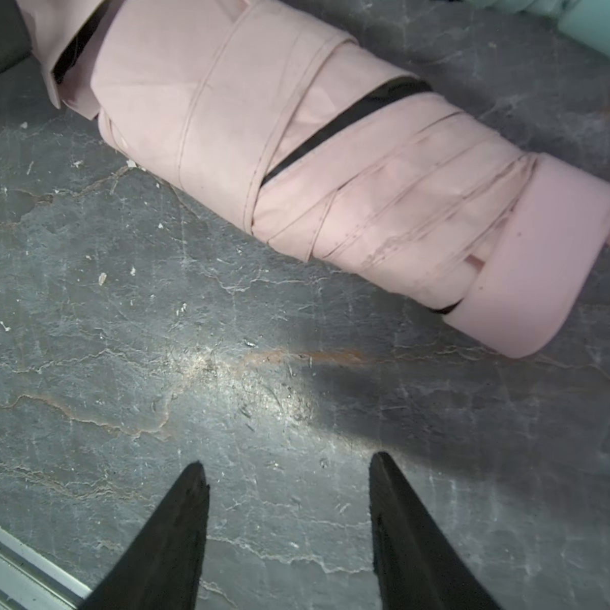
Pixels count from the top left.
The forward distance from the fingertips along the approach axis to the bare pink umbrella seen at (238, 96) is 5cm.
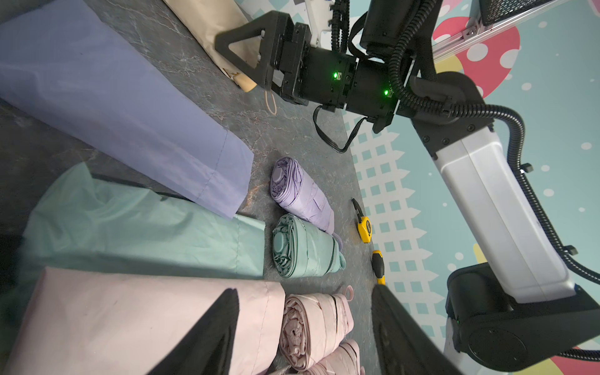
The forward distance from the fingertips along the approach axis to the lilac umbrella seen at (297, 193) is 19cm.
